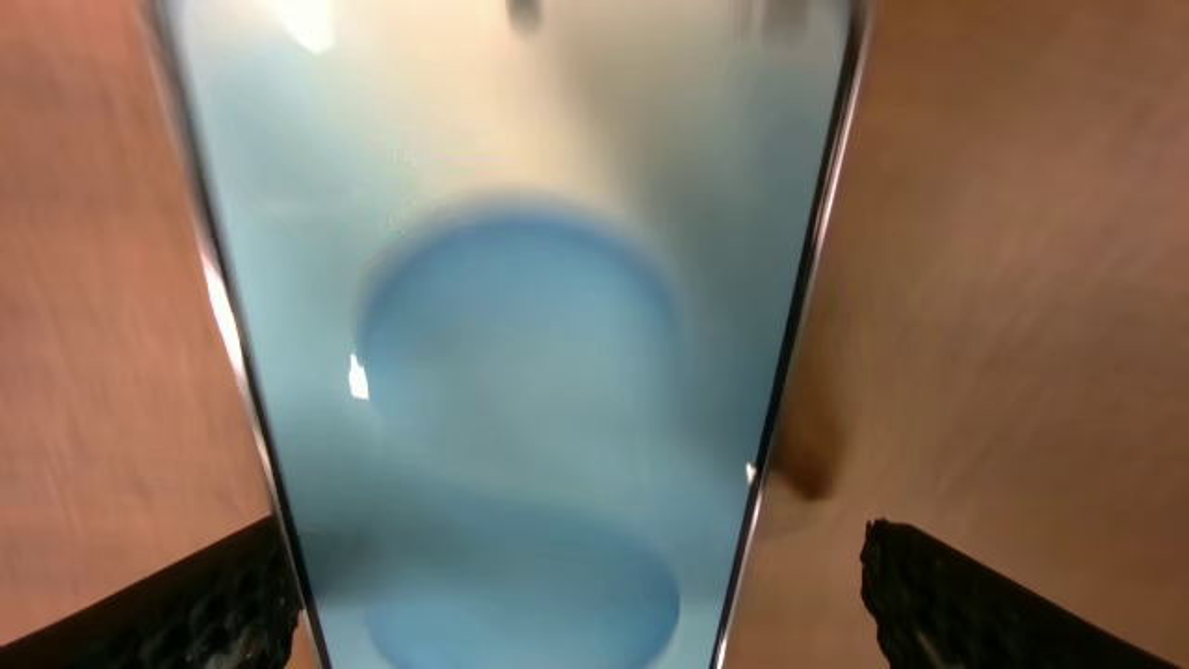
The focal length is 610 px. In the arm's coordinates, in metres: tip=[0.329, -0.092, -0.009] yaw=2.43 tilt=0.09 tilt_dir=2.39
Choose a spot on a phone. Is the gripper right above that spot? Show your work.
Phone: pixel (521, 279)
Spot straight below the gripper: (587, 531)
Gap right in the picture: about -0.009 m
Gap up in the picture: about 0.045 m
Picture right, in the arm's axes = (cos(yaw), sin(yaw)) = (cos(2.43), sin(2.43)) = (-0.757, 0.653)
Picture up, in the arm's axes = (-sin(yaw), cos(yaw)) = (-0.653, -0.757)
Move = gap right * picture right + gap up * picture up = -0.009 * (-0.757, 0.653) + 0.045 * (-0.653, -0.757) = (-0.023, -0.040) m
Target = tip + move = (0.329, -0.092) + (-0.023, -0.040) = (0.306, -0.132) m
Length of the move = sqrt((-0.023)^2 + (-0.040)^2) = 0.046 m
Lined up (within 0.02 m)? 0.046 >= 0.02, so no
